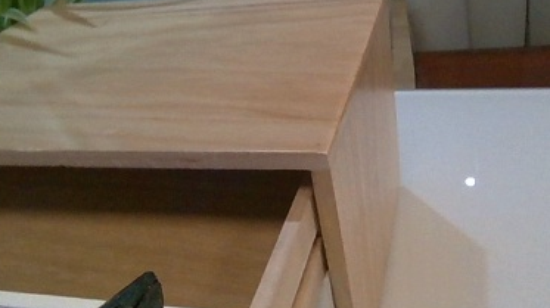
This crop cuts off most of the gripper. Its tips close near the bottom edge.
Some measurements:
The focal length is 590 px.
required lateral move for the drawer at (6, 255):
left
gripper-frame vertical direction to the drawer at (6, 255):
down
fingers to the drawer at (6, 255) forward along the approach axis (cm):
24
